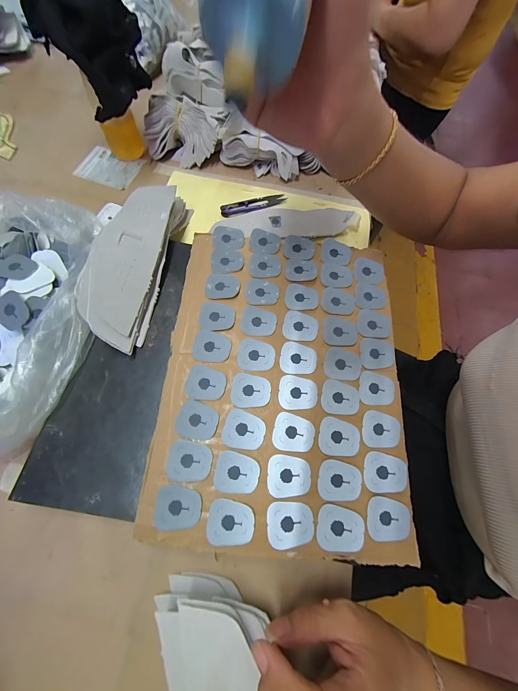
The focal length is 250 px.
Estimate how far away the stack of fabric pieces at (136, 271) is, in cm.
28.3
